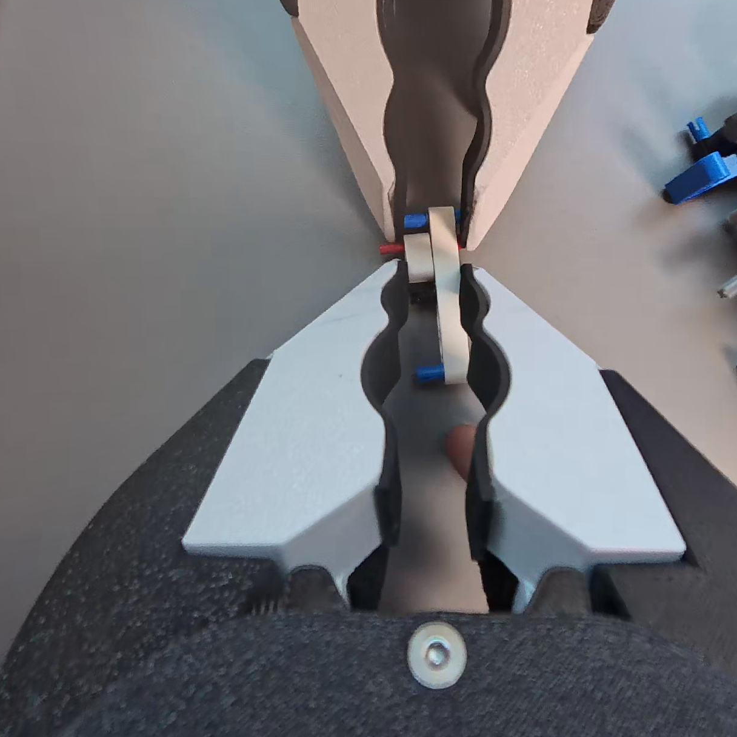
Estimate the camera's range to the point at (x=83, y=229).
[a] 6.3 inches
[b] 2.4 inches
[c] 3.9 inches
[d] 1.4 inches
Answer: a
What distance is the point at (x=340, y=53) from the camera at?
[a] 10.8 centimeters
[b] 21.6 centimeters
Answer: a
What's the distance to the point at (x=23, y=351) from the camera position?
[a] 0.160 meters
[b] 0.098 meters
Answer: a
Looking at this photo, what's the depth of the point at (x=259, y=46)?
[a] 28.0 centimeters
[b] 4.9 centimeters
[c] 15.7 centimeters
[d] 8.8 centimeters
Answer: c
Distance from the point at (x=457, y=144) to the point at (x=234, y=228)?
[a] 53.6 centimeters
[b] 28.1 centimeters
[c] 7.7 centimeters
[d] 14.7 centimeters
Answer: c
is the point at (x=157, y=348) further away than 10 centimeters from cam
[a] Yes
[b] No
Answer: a
